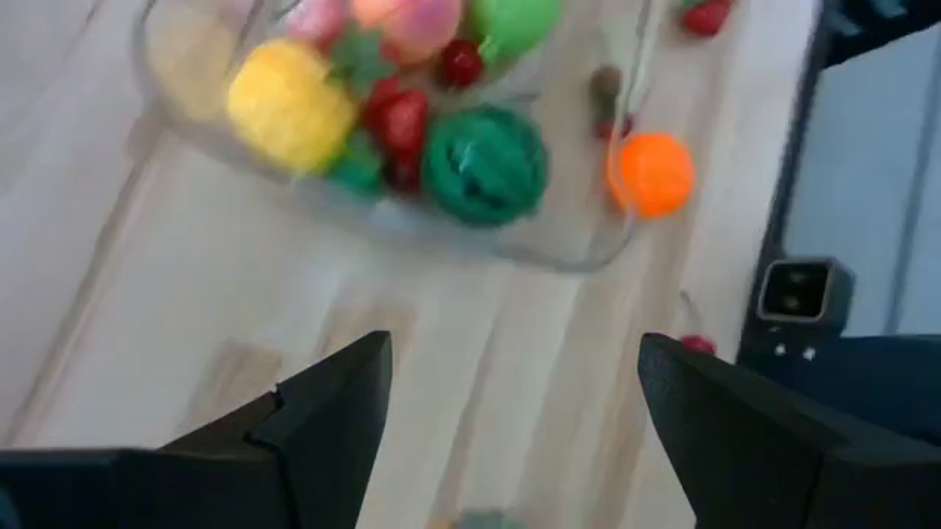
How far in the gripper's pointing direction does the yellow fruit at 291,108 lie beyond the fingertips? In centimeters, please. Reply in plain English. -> In the gripper's forward direction, the gap from the tips to the yellow fruit at 291,108 measures 11 cm.
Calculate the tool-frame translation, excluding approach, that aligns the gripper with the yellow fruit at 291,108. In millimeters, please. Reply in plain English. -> The alignment correction needed for the yellow fruit at 291,108 in gripper coordinates is 85 mm left and 51 mm up.
